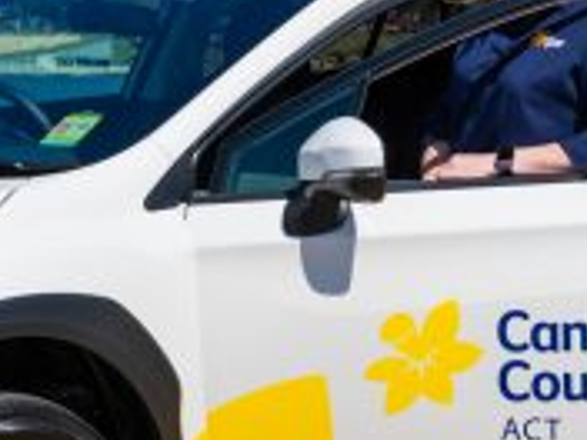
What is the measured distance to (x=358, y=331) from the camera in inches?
214

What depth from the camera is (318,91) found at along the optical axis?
5.65 m

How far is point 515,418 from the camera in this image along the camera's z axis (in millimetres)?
5551

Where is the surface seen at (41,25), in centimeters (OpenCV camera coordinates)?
(-60, -47, 632)

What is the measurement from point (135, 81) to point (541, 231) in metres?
0.97

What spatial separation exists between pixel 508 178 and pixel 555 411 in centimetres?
52

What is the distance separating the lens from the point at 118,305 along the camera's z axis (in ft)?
17.3

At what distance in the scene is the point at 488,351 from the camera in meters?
5.54

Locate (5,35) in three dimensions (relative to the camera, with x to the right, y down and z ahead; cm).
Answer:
(-70, -45, 636)

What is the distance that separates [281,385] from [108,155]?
23.5 inches

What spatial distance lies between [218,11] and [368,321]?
2.91 ft

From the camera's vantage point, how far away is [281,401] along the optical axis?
17.8 feet

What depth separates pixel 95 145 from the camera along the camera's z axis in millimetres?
5548

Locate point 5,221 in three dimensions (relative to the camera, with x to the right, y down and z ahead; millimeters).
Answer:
(-571, 3, 5204)

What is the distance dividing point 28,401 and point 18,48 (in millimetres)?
1306

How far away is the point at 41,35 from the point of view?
6300 millimetres

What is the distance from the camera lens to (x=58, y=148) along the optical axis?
558cm

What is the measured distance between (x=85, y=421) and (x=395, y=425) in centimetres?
65
